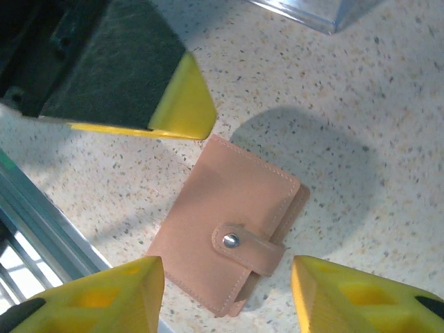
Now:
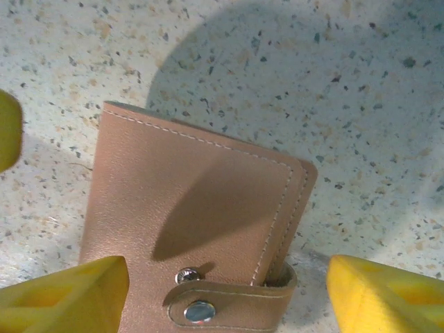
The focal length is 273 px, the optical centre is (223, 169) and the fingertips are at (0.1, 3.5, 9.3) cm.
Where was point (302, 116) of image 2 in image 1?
[308, 164]
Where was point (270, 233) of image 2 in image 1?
[277, 214]
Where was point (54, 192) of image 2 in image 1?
[163, 176]
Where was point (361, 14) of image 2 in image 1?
[344, 121]
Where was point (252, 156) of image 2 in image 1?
[276, 173]
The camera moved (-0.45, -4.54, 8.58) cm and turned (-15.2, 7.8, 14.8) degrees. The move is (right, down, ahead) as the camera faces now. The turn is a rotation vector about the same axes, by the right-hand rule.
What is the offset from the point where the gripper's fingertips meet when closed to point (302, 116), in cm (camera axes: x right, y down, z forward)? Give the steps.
Match in image 1: (308, 164)
Lens distortion: small
With the camera's turn undone = (308, 164) rotated by (15.2, -7.8, -14.8) degrees = (258, 74)
Disparity in x = 258 - 302 = -44 px
Pixels from centre = 258 - 223 = 35 px
Depth = (focal length * move right - pixels from centre * move ahead) / disparity = (273 * (-0.45) - 35 * 8.58) / (-44) = (-122.85 - 300.3) / (-44) = -423.15 / (-44) = 9.6 cm
Right of the camera = (x - centre x) * depth / focal length = (302 - 223) * 9.6 / 273 = 2.8 cm
Down from the camera = (y - centre y) * depth / focal length = (116 - 169) * 9.6 / 273 = -1.9 cm
From the fingertips = (right, down, depth) - fingertips = (2.8, -1.9, 9.6) - (0.1, 3.5, 9.3) = (2.7, -5.4, 0.3) cm
Between the fingers? no
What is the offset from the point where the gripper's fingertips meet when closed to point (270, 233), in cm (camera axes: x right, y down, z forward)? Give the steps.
Match in image 1: (277, 214)
Lens distortion: small
With the camera's turn undone = (277, 214) rotated by (15.2, -7.8, -14.8) degrees = (239, 131)
Disparity in y = 131 - 233 = -102 px
Pixels from centre = 131 - 169 = -38 px
Depth = (focal length * move down - pixels from centre * move ahead) / disparity = (273 * (-4.54) - (-38) * 8.58) / (-102) = (-1239.42 - (-326.04)) / (-102) = -913.38 / (-102) = 9.0 cm
Right of the camera = (x - centre x) * depth / focal length = (270 - 223) * 9.0 / 273 = 1.5 cm
Down from the camera = (y - centre y) * depth / focal length = (233 - 169) * 9.0 / 273 = 2.1 cm
From the fingertips = (right, down, depth) - fingertips = (1.5, 2.1, 9.0) - (0.1, 3.5, 9.3) = (1.4, -1.4, -0.3) cm
Between the fingers? maybe
